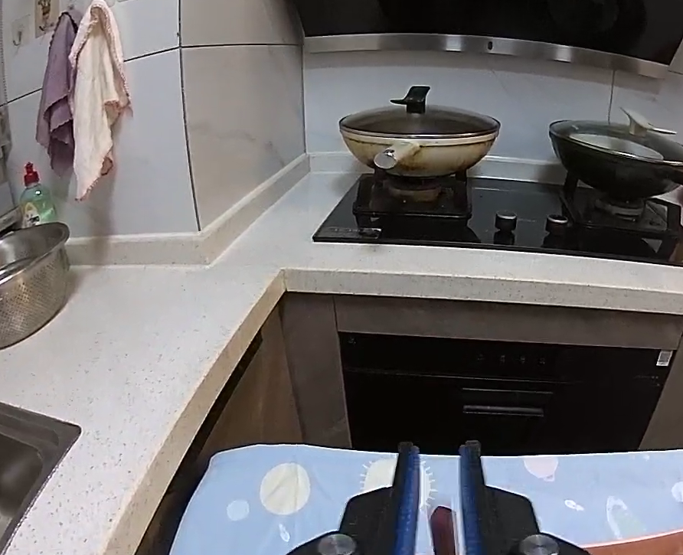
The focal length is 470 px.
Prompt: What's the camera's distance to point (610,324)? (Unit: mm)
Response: ~655 mm

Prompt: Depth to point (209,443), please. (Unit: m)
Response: ~0.497 m

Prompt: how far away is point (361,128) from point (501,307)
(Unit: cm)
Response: ~41.8 cm

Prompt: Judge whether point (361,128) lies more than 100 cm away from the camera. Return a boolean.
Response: false

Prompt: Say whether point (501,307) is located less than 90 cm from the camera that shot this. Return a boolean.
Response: true

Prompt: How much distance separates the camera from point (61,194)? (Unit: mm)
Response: ~769 mm

